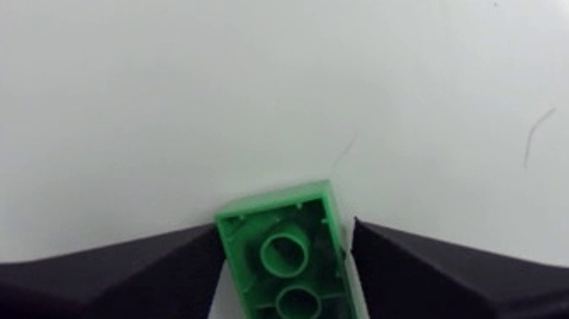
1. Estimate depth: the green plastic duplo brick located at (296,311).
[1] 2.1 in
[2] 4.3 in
2
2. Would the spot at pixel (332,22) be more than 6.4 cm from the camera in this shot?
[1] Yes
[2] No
1
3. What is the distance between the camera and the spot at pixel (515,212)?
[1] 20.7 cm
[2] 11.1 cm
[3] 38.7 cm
2
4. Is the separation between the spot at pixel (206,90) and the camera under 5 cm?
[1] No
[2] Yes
1
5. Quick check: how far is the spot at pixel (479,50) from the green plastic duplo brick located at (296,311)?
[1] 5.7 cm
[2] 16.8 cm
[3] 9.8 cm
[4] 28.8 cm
3
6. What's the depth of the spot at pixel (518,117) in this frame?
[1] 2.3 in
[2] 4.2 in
2
